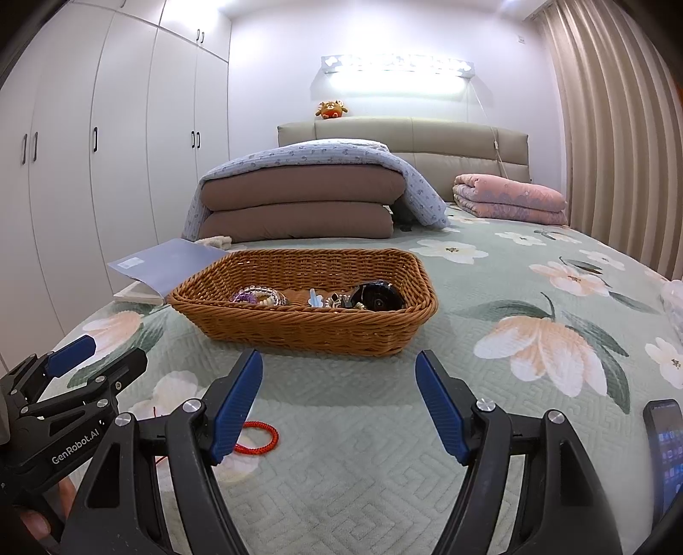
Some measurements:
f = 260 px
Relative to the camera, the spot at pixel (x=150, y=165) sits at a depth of 107.2 centimetres.
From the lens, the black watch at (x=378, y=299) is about 28.3 centimetres away.
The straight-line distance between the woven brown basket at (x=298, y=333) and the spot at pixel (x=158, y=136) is 159.3 centimetres.
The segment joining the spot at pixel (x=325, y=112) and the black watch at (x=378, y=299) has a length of 182.7 centimetres.
